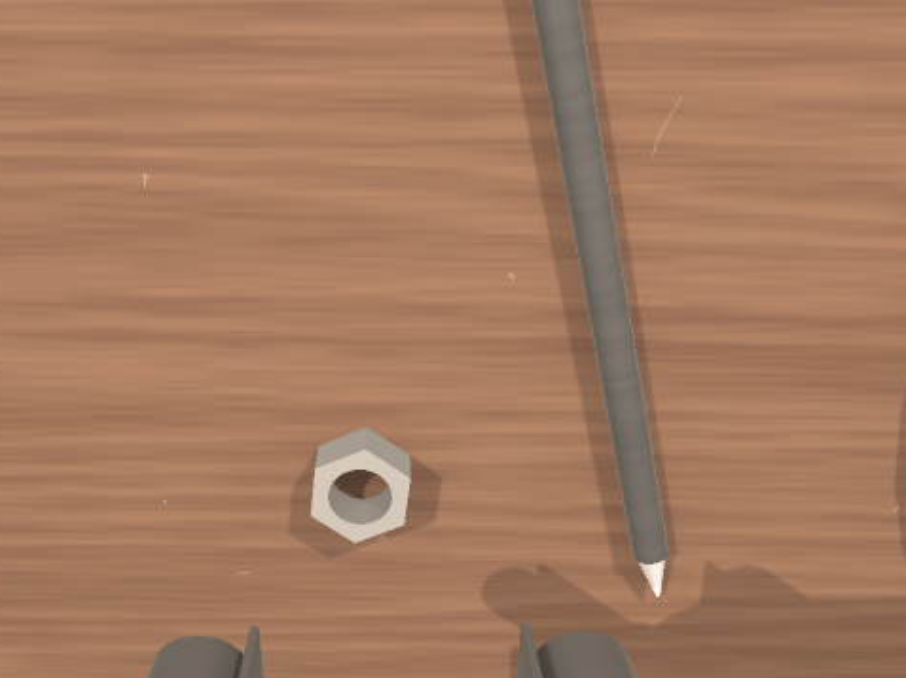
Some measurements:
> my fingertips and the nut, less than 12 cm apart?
Yes
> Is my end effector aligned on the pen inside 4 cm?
No
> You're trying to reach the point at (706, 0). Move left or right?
Right
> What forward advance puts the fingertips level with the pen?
About 6.2 cm
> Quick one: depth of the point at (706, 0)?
About 14.6 cm
